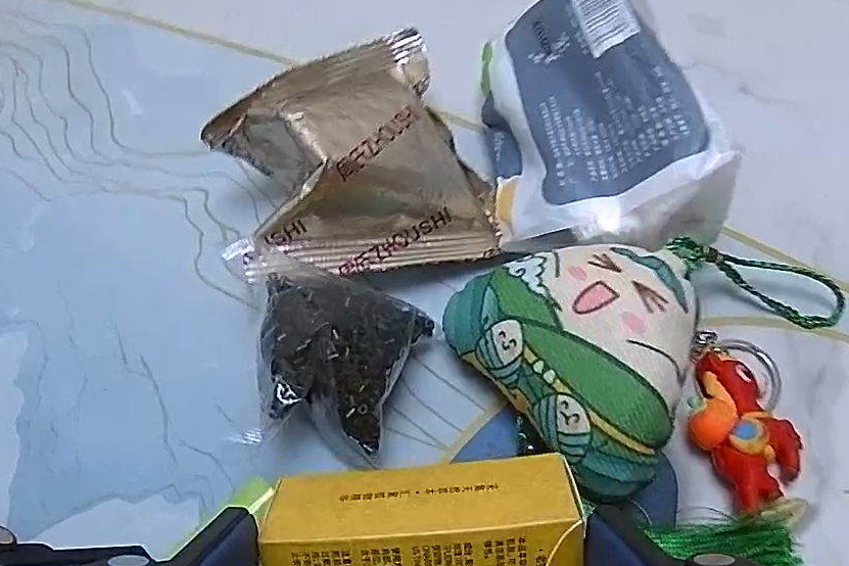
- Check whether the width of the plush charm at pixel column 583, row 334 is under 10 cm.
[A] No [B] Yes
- B
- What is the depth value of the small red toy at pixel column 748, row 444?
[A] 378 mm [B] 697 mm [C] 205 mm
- C
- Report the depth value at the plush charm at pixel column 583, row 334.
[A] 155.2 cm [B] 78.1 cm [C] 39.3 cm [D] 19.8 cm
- D
